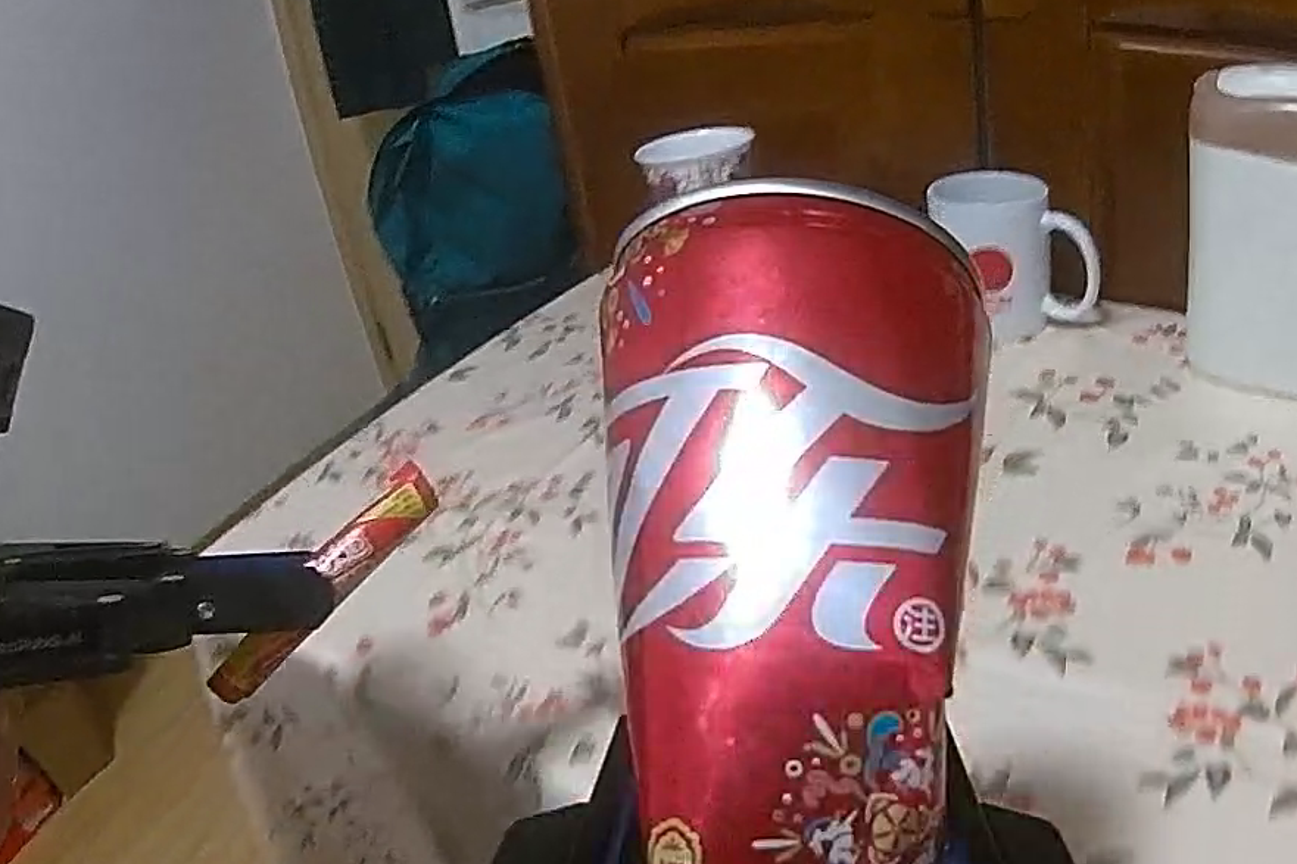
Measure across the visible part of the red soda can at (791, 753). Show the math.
Real size ≈ 3.4 cm
Edges: (628, 745), (946, 762)
Size in the image = √((946 - 628)² + (762 - 745)²) = 318 px
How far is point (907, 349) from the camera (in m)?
0.098
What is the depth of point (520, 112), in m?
0.797
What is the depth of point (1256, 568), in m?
0.379
